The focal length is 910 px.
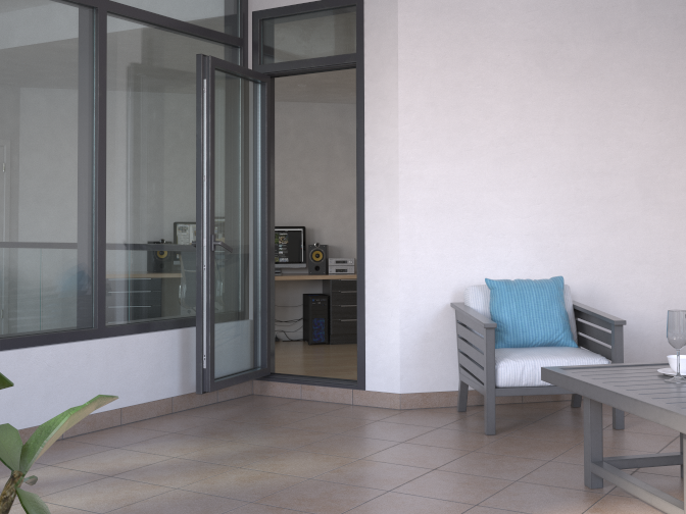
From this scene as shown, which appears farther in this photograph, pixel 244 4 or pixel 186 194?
pixel 244 4

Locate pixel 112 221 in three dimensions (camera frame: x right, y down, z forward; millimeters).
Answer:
(-1308, -204, 5258)

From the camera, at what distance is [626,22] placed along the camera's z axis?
19.1 feet

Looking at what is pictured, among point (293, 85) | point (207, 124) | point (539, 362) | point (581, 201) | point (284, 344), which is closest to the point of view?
point (539, 362)

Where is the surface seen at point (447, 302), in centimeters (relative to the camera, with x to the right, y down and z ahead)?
(65, 28, 561)

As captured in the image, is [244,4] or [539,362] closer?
[539,362]

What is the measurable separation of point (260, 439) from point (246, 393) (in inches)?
52.6

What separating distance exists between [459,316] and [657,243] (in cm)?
153

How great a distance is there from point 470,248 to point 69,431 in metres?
2.53

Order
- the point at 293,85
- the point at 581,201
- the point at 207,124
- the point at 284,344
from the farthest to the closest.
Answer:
the point at 284,344 > the point at 293,85 > the point at 581,201 > the point at 207,124

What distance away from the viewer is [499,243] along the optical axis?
223 inches

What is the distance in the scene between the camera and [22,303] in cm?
478

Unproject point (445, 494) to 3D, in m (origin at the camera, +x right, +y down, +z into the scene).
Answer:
(0.42, 0.97, 3.74)

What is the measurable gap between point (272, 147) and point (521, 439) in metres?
2.70

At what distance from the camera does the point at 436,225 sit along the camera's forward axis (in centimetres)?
559

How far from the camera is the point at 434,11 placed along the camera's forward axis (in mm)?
5558

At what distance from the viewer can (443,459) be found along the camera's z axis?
432cm

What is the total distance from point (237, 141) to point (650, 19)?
9.33 feet

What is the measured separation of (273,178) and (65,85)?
5.57ft

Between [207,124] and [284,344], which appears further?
[284,344]

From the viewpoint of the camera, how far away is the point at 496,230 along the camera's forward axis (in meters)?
5.66

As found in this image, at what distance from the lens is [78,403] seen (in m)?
5.00

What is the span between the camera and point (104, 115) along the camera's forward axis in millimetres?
5157
